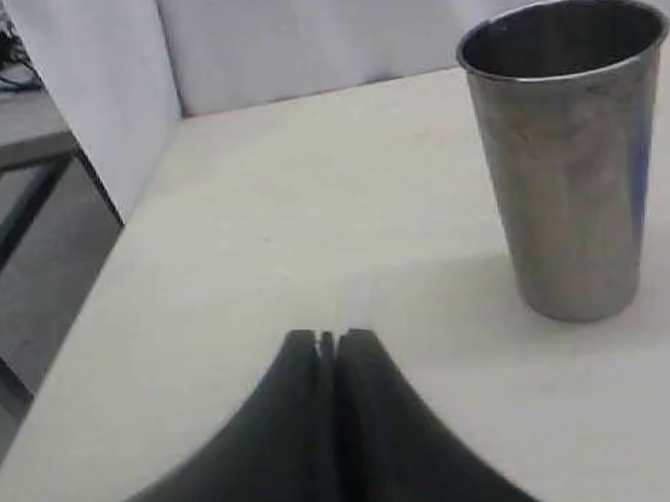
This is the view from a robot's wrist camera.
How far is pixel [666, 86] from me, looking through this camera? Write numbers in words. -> five hundred eighteen millimetres
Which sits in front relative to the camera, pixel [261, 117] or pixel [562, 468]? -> pixel [562, 468]
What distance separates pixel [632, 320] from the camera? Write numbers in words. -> three hundred forty-six millimetres
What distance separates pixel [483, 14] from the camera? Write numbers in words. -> six hundred thirty-three millimetres
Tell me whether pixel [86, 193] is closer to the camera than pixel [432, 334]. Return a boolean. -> false
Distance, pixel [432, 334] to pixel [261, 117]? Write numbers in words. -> three hundred fifty millimetres
